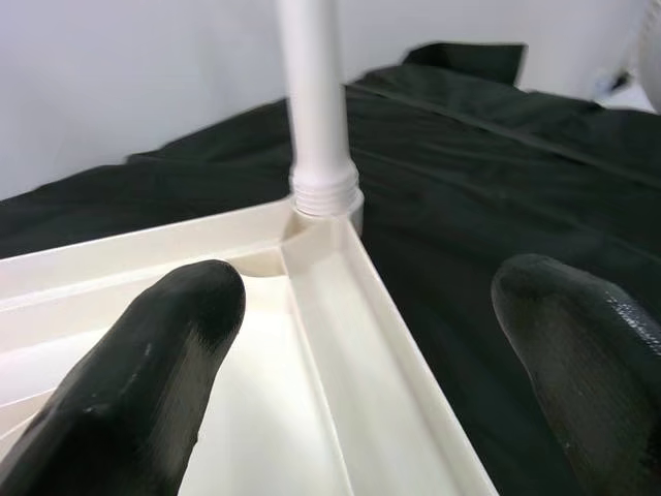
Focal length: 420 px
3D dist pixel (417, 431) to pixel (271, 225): 16.8 centimeters
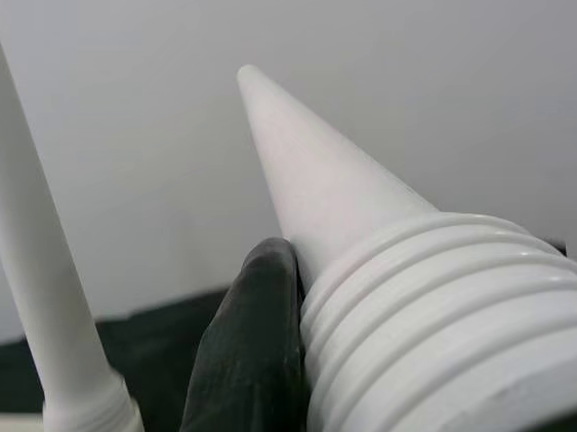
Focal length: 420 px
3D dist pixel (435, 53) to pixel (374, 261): 44.2 centimeters
